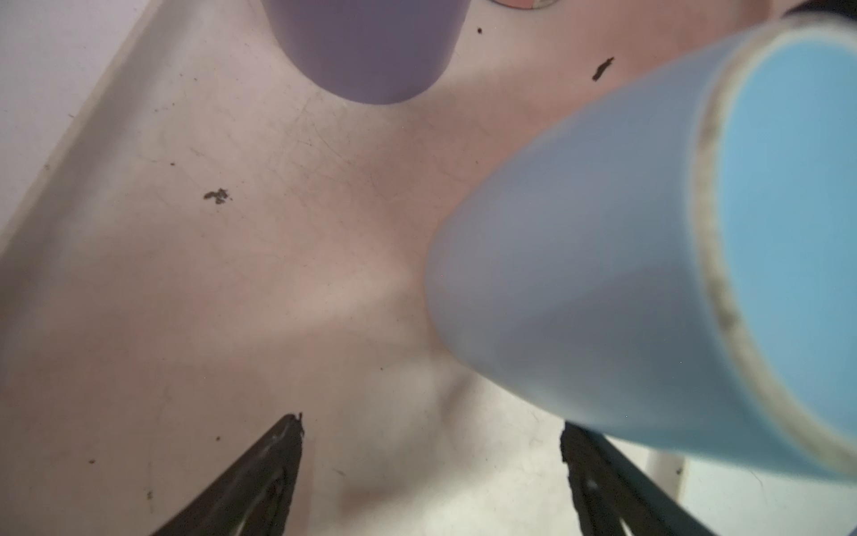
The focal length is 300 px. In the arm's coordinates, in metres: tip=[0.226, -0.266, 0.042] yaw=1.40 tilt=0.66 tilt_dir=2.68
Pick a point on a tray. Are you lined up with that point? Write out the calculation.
Tray: pixel (194, 317)
Where the gripper would land, going straight down: (411, 407)
Error right in the picture ≈ -0.082 m
Error up in the picture ≈ 0.035 m
Picture right, in the arm's axes = (cos(yaw), sin(yaw)) = (cos(1.40), sin(1.40)) = (0.170, 0.985)
Picture up, in the arm's axes = (-sin(yaw), cos(yaw)) = (-0.985, 0.170)
Move = error right · picture right + error up · picture up = -0.082 · (0.170, 0.985) + 0.035 · (-0.985, 0.170) = (-0.048, -0.075) m
New position = tip + move = (0.226, -0.266) + (-0.048, -0.075) = (0.178, -0.341) m
Length of the move = √((-0.048)² + (-0.075)²) = 0.089 m
Lined up (within 0.02 m)? 0.089 ≥ 0.02, so no
